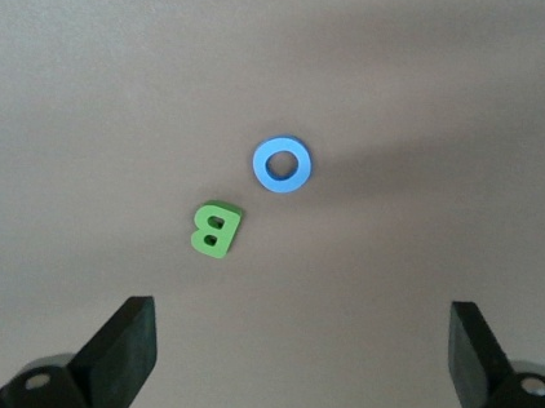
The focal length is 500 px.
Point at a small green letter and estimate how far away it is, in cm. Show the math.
Pixel: (217, 220)
Endpoints: (194, 219), (233, 235)
Size in the image = sqrt((233 - 194)^2 + (235 - 219)^2) = 42 px
True size ≈ 2.4 cm
Depth = focal length * true size / size in the image = 500 * 2.4 / 42 = 28.6 cm
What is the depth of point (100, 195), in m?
0.288
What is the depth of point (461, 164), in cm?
30.1
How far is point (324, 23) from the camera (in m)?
0.274
